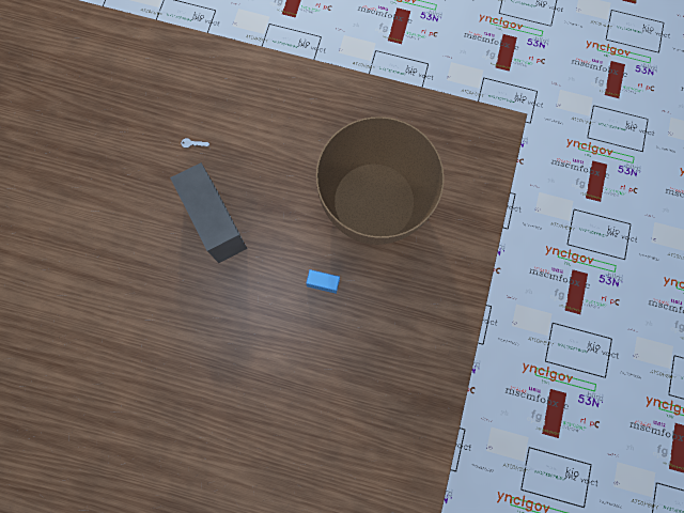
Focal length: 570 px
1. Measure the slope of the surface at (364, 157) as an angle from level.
68 deg.
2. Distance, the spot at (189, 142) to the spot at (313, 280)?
34.4 centimetres.
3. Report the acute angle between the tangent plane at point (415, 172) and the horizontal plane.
71 deg.
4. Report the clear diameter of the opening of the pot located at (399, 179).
19.5 centimetres.
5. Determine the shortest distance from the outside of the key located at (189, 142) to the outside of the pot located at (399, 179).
22.9 centimetres.
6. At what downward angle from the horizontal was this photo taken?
77 deg.
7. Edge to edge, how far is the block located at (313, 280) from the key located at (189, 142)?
29.8 centimetres.
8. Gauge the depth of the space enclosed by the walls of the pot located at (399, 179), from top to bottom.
12.7 centimetres.
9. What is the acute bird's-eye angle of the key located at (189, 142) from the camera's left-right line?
5 deg.
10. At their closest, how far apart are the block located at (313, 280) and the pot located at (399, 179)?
6.6 centimetres.
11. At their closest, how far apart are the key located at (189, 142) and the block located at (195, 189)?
6.9 centimetres.
